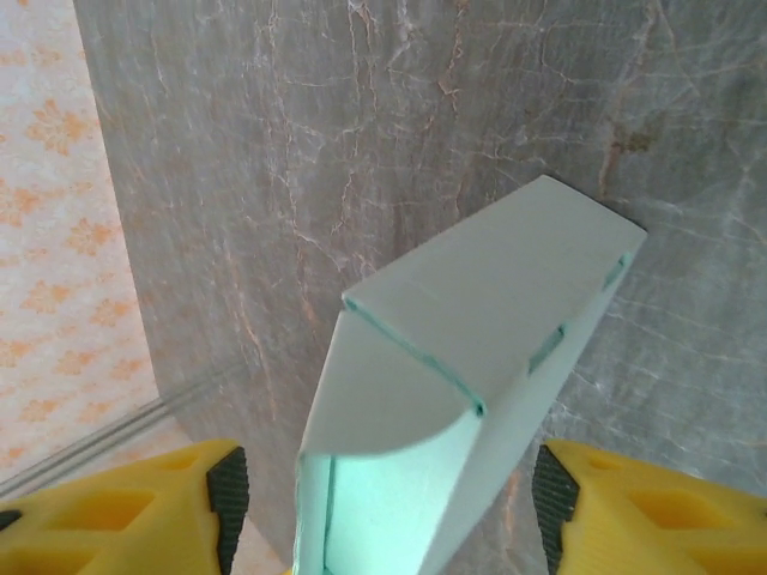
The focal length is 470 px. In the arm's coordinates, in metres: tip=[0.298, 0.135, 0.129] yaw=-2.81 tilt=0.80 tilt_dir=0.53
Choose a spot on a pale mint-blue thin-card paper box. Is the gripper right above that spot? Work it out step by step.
Pale mint-blue thin-card paper box: at (457, 346)
Where the gripper would land: (436, 419)
Gap right in the image ≈ -0.002 m
Gap up in the image ≈ 0.015 m
Image right, in the arm's axes = (cos(yaw), sin(yaw)) = (cos(-2.81), sin(-2.81)) = (-0.946, -0.326)
Image up, in the arm's axes = (-sin(yaw), cos(yaw)) = (0.326, -0.946)
Move = gap right × image right + gap up × image up = -0.002 × (-0.946, -0.326) + 0.015 × (0.326, -0.946) = (0.007, -0.014) m
Goal = tip + move = (0.298, 0.135) + (0.007, -0.014) = (0.305, 0.121) m
Distance to move = √(0.007² + (-0.014)²) = 0.016 m
Lined up (within 0.02 m)? 0.016 < 0.02, so yes
